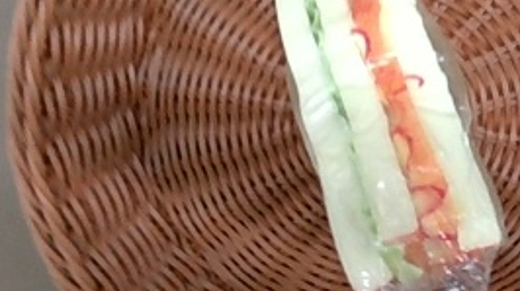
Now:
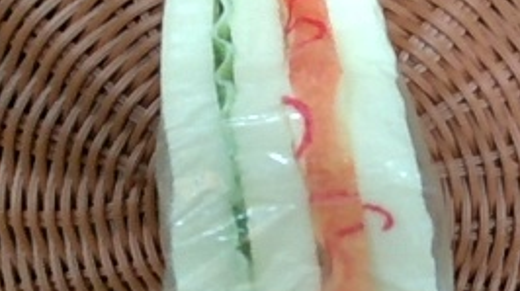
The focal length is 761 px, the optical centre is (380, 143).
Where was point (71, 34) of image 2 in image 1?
[227, 30]
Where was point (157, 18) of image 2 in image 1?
[274, 4]
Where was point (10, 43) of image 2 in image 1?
[191, 45]
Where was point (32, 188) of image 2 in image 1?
[221, 134]
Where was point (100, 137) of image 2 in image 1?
[258, 92]
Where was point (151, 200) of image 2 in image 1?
[298, 128]
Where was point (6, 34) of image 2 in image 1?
[187, 40]
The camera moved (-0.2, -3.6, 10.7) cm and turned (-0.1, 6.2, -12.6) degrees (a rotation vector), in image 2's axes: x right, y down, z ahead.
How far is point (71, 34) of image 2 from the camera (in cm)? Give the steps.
In image 1: (227, 30)
Lens distortion: small
Corrected for the turn = (227, 30) rotated by (0.1, -6.2, 12.6) degrees = (169, -15)
Disparity in x = 169 − 71 = 98 px
Pixels from centre = 169 − 380 = -211 px
Depth = (focal length × move right − pixels from centre × move ahead) ÷ disparity = (761 × (-0.2) − (-211) × 10.7) ÷ 98 = (-152.2 − (-2257.7)) ÷ 98 = 2105.5 ÷ 98 = 21.5 cm
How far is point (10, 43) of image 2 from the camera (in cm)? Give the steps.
In image 1: (191, 45)
Lens distortion: small
Corrected for the turn = (191, 45) rotated by (0.1, -6.2, 12.6) degrees = (129, -9)
Disparity in x = 129 − 10 = 119 px
Pixels from centre = 129 − 380 = -251 px
Depth = (focal length × move right − pixels from centre × move ahead) ÷ disparity = (761 × (-0.2) − (-251) × 10.7) ÷ 119 = (-152.2 − (-2685.7)) ÷ 119 = 2533.5 ÷ 119 = 21.3 cm
